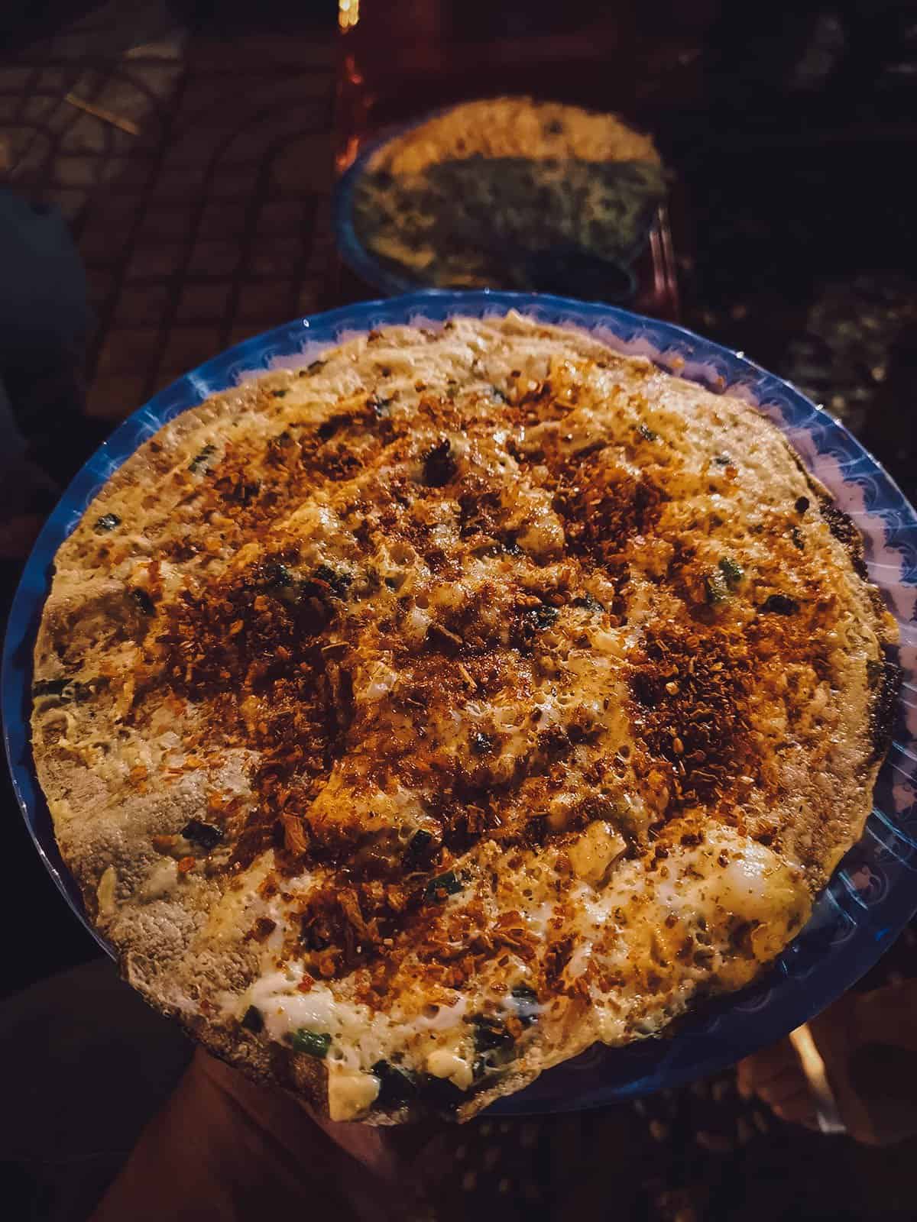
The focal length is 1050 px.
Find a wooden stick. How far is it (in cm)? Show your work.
Pixel: (103, 114)
Endpoints: (64, 95), (140, 132)
Size in pixels = √((140 - 64)² + (132 - 95)²) = 85 px
Real size ≈ 7.8 cm
Distance from the camera = focal length · real size / size in pixels = 1050 · 7.8 / 85 = 96.4 cm
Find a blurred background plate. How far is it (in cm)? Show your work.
Pixel: (562, 258)
Endpoints: (333, 209), (670, 275)
Size in pixels = √((670 - 333)² + (275 - 209)²) = 343 px
Real size ≈ 25.3 cm
Distance from the camera = focal length · real size / size in pixels = 1050 · 25.3 / 343 = 77.4 cm
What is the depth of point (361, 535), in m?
0.518
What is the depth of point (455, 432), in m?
0.548
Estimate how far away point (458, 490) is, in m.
0.536
